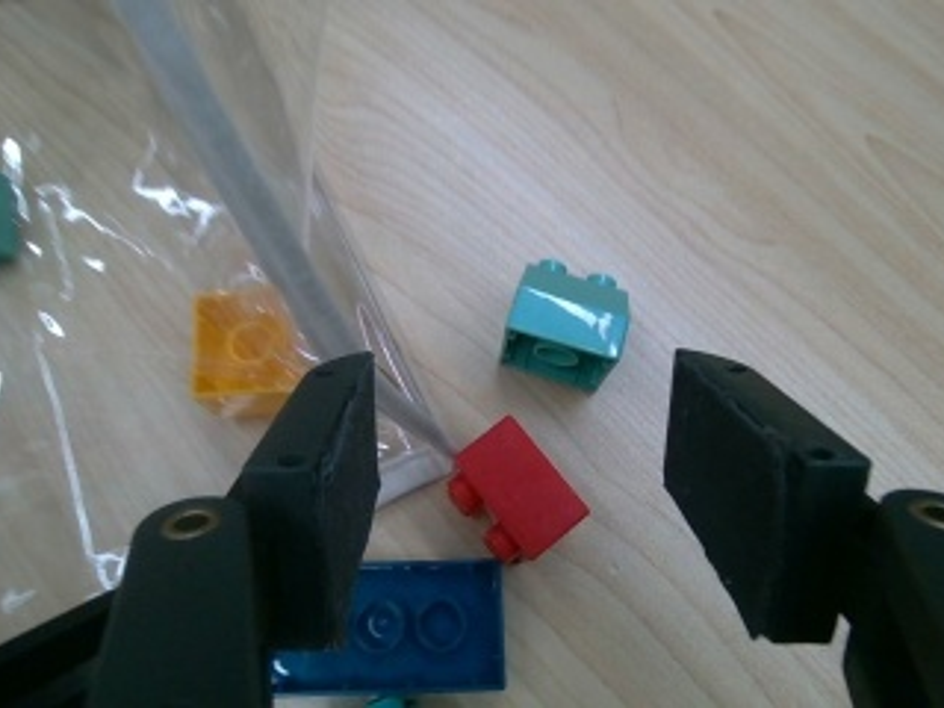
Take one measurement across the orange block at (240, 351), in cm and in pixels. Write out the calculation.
Actual span ≈ 2.7 cm
Endpoints: (196, 351), (296, 351)
Span in pixels = 296 - 196 = 100 px
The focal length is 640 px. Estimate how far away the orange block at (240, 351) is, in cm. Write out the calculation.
Depth = focal length * actual span / span in pixels = 640 * 2.7 / 100 = 17.3 cm
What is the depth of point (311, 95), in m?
0.232
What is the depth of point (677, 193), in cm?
22.2
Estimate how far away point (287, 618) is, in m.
0.072
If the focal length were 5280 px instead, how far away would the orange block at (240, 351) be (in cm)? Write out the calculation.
Depth = focal length * actual span / span in pixels = 5280 * 2.7 / 100 = 142.6 cm
